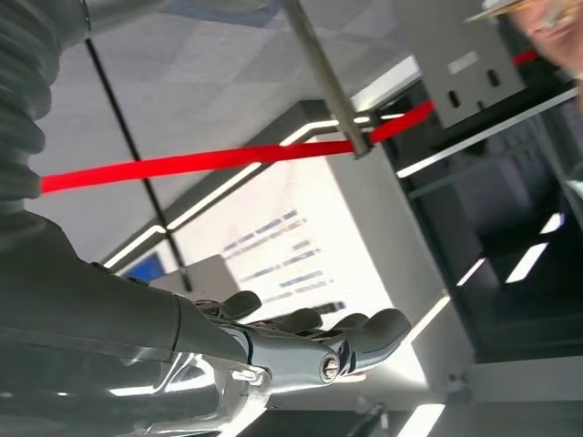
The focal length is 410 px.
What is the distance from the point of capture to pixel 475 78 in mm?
953

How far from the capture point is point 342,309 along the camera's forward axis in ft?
9.290

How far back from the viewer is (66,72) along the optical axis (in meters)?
1.560

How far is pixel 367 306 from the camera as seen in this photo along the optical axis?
275.5 cm

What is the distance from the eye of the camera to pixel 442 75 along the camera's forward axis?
0.990 metres
